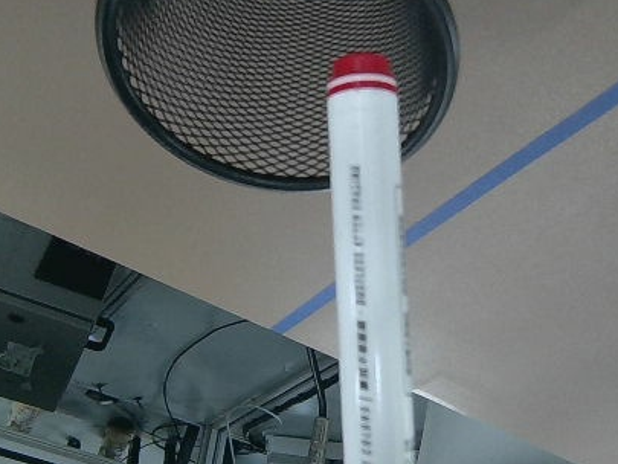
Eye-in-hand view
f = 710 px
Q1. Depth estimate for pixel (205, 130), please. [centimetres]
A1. The depth is 21.8 cm.

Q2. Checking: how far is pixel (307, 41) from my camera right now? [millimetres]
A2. 252 mm.

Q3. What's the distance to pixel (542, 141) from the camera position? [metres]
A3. Approximately 0.324 m.

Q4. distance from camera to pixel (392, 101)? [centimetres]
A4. 13.0 cm or so.

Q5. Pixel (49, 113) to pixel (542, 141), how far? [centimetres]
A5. Straight line: 23.3 cm.

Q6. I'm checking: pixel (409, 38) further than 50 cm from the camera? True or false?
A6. False

